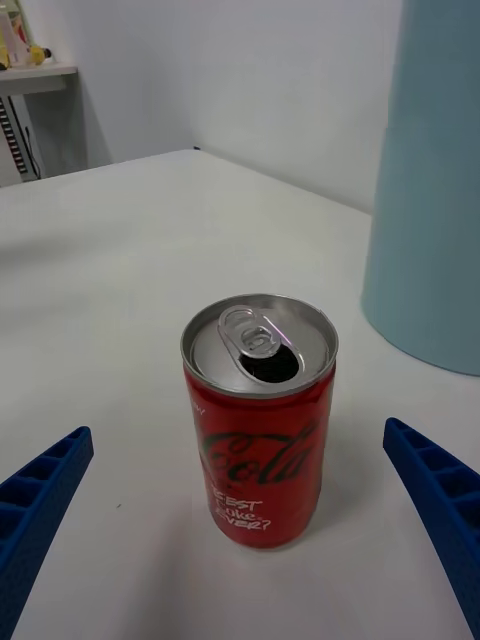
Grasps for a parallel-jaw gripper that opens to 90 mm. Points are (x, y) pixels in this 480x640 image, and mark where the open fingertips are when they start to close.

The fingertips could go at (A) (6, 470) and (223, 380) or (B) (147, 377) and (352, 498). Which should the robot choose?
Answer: B

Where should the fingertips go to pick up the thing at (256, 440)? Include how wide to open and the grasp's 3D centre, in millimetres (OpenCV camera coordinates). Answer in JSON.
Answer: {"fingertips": [[162, 397], [358, 395]], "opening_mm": 74, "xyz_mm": [9, 28, 149]}

